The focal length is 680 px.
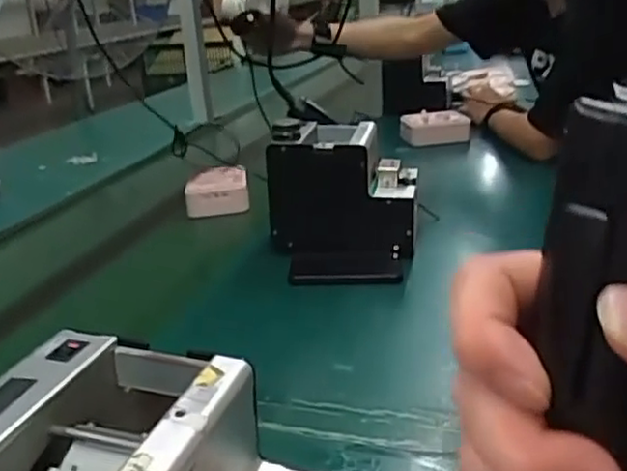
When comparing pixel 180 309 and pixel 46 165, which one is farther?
pixel 46 165

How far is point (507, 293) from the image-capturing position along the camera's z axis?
0.191m

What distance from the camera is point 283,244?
2.810 feet

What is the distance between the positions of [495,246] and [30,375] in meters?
0.740

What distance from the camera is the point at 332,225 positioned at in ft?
2.752

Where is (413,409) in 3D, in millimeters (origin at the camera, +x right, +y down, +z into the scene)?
(83, 144, 571)

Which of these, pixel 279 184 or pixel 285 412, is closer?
pixel 285 412

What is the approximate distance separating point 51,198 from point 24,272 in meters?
0.204

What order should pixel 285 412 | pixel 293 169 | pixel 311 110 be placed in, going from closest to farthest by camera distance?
1. pixel 285 412
2. pixel 293 169
3. pixel 311 110

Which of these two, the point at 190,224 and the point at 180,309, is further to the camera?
the point at 190,224

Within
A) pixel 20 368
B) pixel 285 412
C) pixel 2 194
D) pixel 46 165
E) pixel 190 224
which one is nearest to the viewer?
pixel 20 368

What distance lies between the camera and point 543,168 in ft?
3.756

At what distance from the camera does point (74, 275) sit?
33.83 inches

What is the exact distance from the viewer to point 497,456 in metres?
0.185

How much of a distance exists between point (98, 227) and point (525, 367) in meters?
1.135

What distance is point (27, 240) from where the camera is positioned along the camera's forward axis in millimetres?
1124

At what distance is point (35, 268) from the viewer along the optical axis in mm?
1141

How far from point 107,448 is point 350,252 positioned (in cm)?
52.8

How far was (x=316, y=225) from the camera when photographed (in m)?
0.839

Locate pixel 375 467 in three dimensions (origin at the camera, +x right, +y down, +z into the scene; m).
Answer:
(0.046, 0.170, 0.509)

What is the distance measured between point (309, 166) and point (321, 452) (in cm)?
38.6

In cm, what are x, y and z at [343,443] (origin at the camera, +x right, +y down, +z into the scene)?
(2.4, 16.0, 53.5)

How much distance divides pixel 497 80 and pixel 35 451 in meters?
1.812
